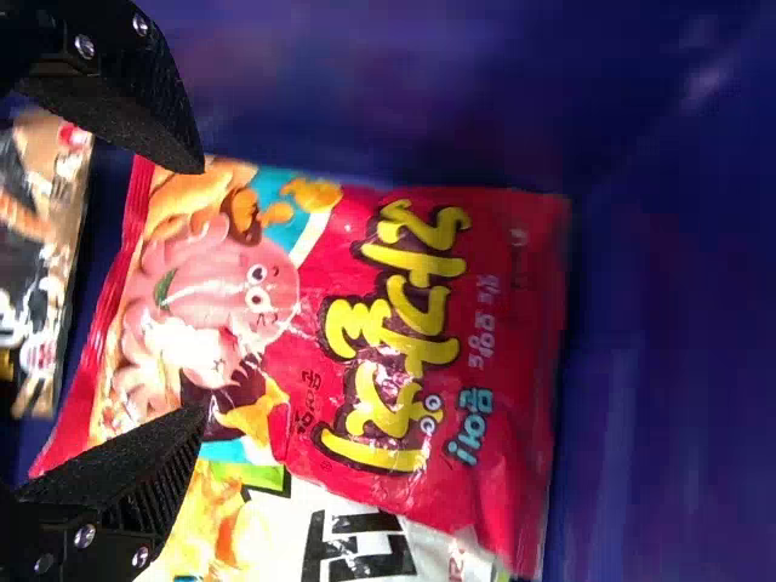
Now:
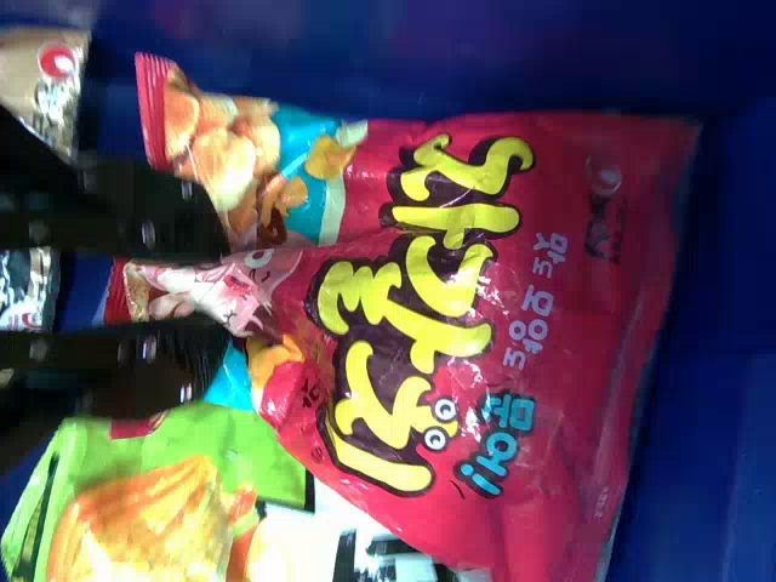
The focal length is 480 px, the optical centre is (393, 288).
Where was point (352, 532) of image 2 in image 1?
[315, 510]
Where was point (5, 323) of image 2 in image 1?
[25, 355]
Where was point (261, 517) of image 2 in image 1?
[245, 500]
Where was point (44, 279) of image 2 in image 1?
[58, 313]
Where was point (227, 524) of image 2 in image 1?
[216, 505]
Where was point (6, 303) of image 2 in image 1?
[26, 335]
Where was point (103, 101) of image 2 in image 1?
[108, 164]
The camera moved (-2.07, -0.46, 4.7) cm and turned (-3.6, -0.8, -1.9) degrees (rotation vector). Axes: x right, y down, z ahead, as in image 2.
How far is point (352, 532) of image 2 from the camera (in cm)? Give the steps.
Match in image 1: (315, 510)
Lens distortion: small
With the camera's turn undone = (315, 510) rotated by (3.6, 0.8, 1.9) degrees = (317, 471)
Parallax in y = 471 - 532 = -61 px
Pixels from centre = 471 - 288 = 183 px
Depth = (focal length * move down - pixels from centre * move ahead) / parallax = (480 * (-0.46) - 183 * 4.7) / (-61) = (-220.8 - 860.1) / (-61) = -1080.9 / (-61) = 17.7 cm
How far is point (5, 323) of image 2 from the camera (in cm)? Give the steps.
Match in image 1: (25, 355)
Lens distortion: small
With the camera's turn undone = (25, 355) rotated by (3.6, 0.8, 1.9) degrees = (36, 312)
Parallax in x = 36 - 5 = 31 px
Pixels from centre = 36 - 393 = -357 px
Depth = (focal length * move right - pixels from centre * move ahead) / parallax = (480 * (-2.07) - (-357) * 4.7) / 31 = (-993.6 - (-1677.9)) / 31 = 684.3 / 31 = 22.1 cm
